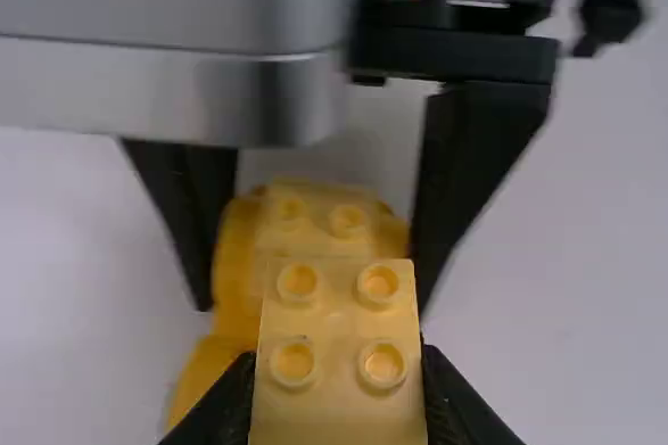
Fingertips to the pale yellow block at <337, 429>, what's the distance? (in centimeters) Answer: Roughly 1.6 cm
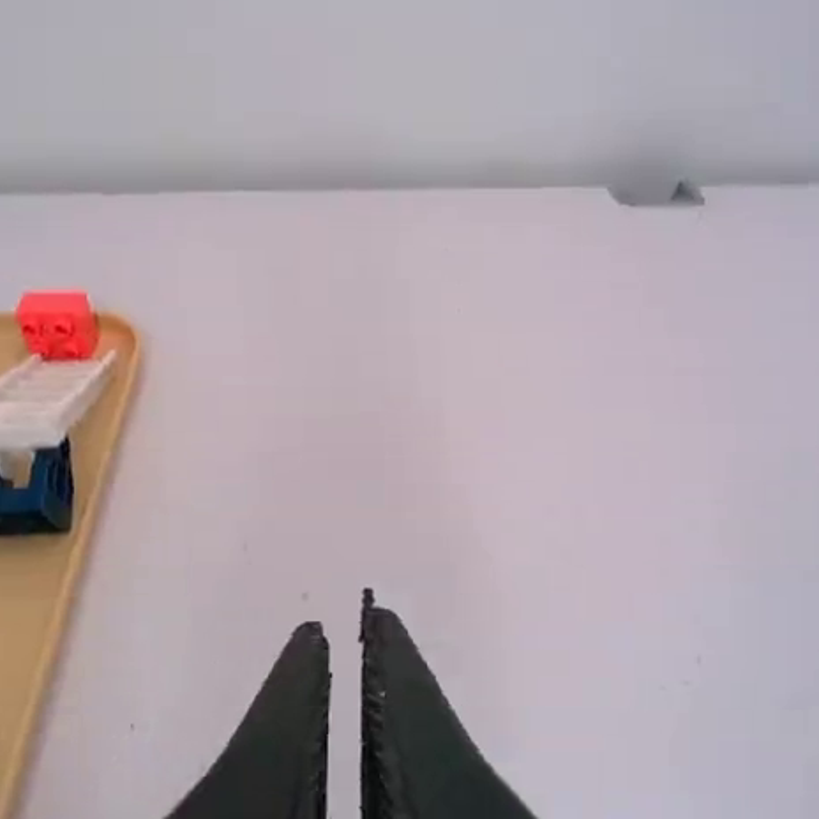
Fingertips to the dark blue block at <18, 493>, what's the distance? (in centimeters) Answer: Roughly 21.0 cm
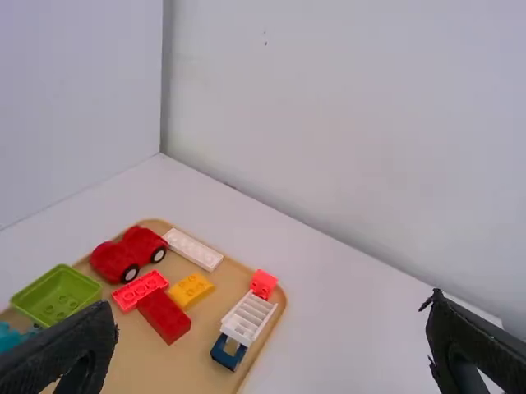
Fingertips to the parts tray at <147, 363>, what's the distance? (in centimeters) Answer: Roughly 32.6 cm
